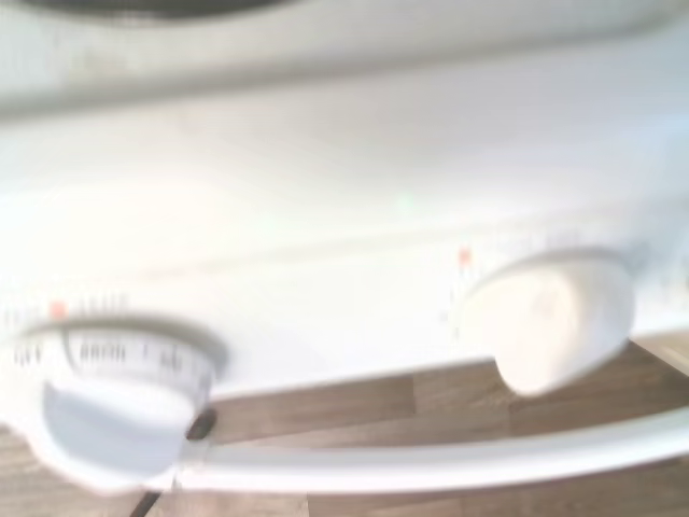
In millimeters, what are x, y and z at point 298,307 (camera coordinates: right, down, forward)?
(-16, 13, 183)

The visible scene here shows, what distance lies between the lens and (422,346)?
0.722ft

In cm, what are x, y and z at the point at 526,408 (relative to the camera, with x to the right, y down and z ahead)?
(28.7, 24.2, 107.3)

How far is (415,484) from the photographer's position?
276 millimetres

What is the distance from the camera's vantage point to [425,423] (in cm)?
106.4

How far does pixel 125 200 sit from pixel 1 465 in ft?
3.61

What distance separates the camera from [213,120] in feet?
0.45

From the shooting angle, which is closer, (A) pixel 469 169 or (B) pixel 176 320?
(A) pixel 469 169

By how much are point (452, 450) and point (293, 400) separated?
0.81m

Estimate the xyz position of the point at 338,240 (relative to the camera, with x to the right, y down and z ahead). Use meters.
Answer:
(-0.004, -0.005, 0.158)

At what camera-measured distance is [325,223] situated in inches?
5.98

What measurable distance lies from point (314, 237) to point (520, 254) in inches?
2.29

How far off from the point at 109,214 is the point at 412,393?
0.97 meters

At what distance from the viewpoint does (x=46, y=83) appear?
14.9 centimetres

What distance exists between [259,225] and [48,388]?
0.07 m

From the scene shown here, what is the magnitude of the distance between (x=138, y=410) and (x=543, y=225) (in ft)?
0.39

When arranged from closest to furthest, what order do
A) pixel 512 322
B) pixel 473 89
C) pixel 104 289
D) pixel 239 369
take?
pixel 473 89 → pixel 104 289 → pixel 512 322 → pixel 239 369

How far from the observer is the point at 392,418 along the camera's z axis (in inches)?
41.87

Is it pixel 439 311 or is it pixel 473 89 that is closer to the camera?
pixel 473 89

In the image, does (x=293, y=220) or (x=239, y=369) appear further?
(x=239, y=369)

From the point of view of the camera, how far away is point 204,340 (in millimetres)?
191

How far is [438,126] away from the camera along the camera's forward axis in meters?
0.14

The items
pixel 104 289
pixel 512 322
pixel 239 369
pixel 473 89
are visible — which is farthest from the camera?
pixel 239 369
